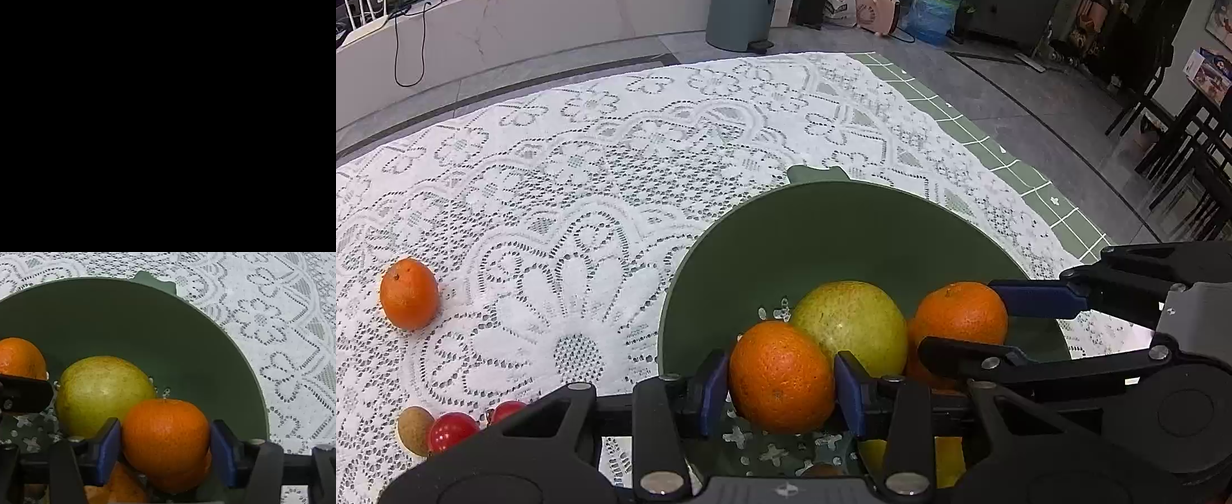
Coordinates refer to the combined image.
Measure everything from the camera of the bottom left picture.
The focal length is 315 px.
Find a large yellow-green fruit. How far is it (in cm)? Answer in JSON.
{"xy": [103, 393], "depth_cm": 18.1}
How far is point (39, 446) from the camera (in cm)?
21.4
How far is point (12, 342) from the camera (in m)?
0.16
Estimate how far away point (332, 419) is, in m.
0.26
